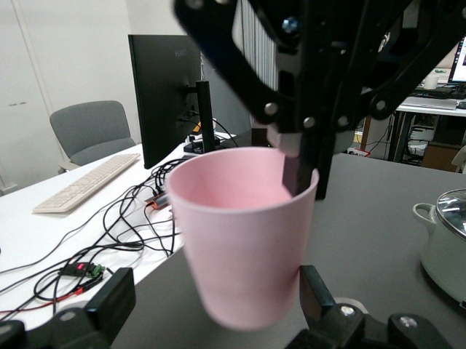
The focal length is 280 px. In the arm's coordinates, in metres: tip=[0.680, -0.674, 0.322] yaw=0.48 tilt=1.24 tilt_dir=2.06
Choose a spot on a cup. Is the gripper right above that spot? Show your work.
Cup: pixel (244, 248)
Spot straight below the gripper: (217, 283)
Offset right in the image: about 0.017 m
Offset up in the image: about -0.024 m (measured in the arm's xy plane; from this camera angle, the point appears above the landing spot)
Image right, in the arm's axes = (cos(yaw), sin(yaw)) = (cos(0.48), sin(0.48)) = (0.887, 0.462)
Image up, in the arm's axes = (-sin(yaw), cos(yaw)) = (-0.462, 0.887)
Move = offset right * image right + offset up * image up = 0.017 * (0.887, 0.462) + (-0.024) * (-0.462, 0.887) = (0.026, -0.013) m
Goal = tip + move = (0.680, -0.674) + (0.026, -0.013) = (0.706, -0.687) m
Length of the move = sqrt(0.026^2 + (-0.013)^2) = 0.029 m
Lined up (within 0.02 m)? 0.029 >= 0.02, so no
